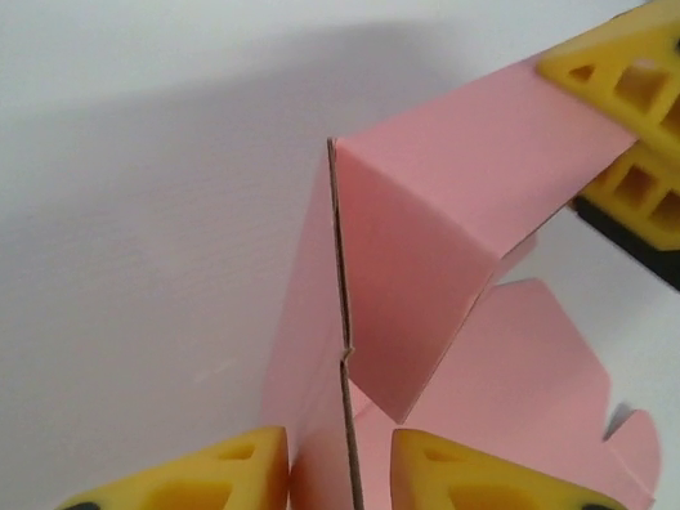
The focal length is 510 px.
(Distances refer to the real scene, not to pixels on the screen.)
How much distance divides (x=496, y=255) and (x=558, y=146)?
0.148 feet

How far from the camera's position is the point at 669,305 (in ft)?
1.160

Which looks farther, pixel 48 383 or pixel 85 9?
pixel 85 9

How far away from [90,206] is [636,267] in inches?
13.54

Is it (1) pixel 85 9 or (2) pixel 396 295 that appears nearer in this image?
(2) pixel 396 295

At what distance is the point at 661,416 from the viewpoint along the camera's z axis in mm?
301

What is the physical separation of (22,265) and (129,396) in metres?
0.056

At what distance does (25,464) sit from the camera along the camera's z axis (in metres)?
0.146

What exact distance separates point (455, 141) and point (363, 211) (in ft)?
0.081

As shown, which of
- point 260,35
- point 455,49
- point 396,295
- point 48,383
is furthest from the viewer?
point 455,49

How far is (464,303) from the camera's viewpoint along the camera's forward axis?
89mm

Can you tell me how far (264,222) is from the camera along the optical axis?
219 mm

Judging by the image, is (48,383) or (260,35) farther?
(260,35)

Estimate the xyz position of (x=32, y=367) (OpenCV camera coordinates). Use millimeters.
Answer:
(-96, 35, 156)

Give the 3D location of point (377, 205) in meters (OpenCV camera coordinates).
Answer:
(0.007, -0.009, 0.093)

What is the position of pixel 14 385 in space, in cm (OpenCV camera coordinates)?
(-9.9, 4.0, 15.2)

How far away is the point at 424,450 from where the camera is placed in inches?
3.15

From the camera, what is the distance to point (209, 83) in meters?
0.233

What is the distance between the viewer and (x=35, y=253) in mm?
169

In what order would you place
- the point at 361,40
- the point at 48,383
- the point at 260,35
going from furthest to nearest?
1. the point at 361,40
2. the point at 260,35
3. the point at 48,383

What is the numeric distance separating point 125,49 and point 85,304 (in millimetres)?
115

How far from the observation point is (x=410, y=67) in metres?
0.313

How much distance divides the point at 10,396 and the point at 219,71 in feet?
0.530
